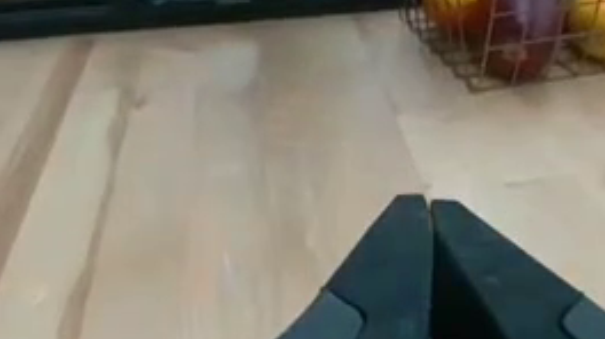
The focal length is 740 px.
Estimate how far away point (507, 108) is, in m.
0.54
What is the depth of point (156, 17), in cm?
68.9
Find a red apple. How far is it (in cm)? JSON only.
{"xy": [514, 14], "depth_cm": 57.1}
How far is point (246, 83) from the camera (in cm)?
58.4
